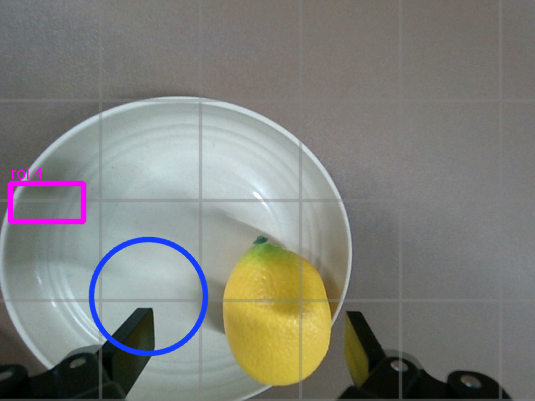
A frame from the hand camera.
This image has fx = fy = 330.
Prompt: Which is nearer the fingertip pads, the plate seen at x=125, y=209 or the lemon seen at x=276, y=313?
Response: The lemon

